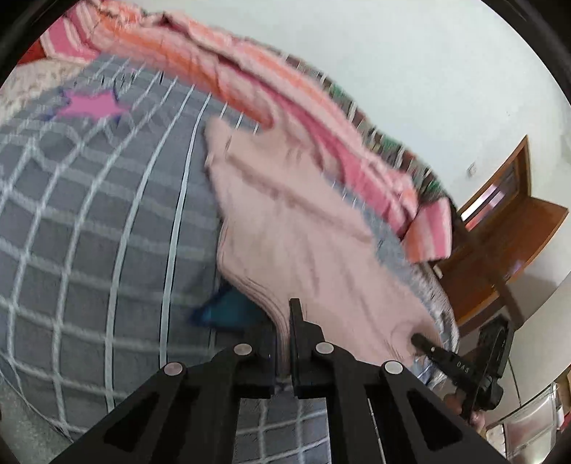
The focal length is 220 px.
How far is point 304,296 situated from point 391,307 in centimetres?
18.1

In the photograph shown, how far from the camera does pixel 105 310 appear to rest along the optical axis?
109 millimetres

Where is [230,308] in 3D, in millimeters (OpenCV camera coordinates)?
(-46, 63, 172)

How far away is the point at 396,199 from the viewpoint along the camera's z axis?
2.360 feet

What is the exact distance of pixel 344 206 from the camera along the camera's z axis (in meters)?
0.519

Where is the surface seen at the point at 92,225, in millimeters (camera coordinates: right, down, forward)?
(-146, -8, 122)

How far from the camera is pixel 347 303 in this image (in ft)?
0.830

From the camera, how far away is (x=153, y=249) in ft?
0.499

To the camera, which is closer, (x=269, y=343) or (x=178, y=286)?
(x=269, y=343)

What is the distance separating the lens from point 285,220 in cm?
28.7

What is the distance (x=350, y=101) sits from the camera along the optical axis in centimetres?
68.3

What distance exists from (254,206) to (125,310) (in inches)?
7.15

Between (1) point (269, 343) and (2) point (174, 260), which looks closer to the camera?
(1) point (269, 343)

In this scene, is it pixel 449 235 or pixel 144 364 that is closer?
pixel 144 364

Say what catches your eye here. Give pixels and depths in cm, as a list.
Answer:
- pink sweater (295, 227): 28.8 cm

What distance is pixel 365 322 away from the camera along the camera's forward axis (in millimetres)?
248

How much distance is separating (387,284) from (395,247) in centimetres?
35.2

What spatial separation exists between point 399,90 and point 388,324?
2.946 ft
